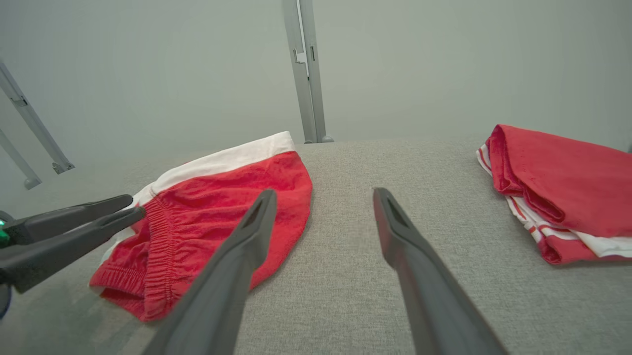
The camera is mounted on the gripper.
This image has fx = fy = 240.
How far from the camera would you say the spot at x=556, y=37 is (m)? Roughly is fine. about 0.57 m
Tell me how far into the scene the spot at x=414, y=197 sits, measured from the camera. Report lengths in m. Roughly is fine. about 0.28 m
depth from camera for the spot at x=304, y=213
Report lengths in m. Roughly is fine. about 0.25 m
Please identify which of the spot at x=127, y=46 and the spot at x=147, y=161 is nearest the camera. the spot at x=147, y=161
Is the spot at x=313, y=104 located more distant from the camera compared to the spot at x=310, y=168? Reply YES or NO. YES
